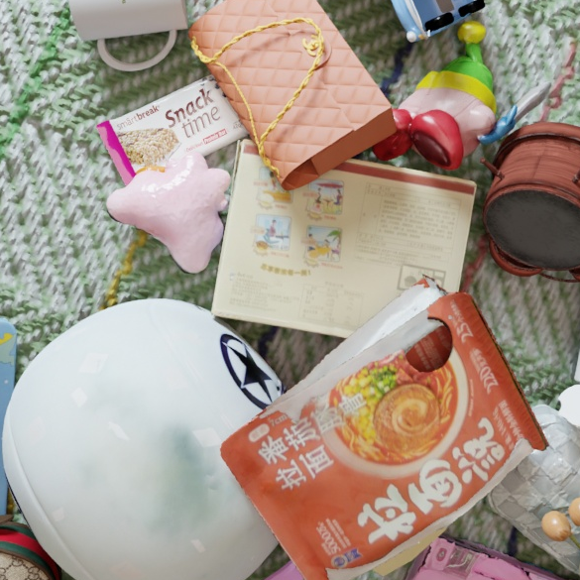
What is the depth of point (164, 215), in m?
0.76
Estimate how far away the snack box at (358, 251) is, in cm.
79.4
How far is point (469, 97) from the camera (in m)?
0.73
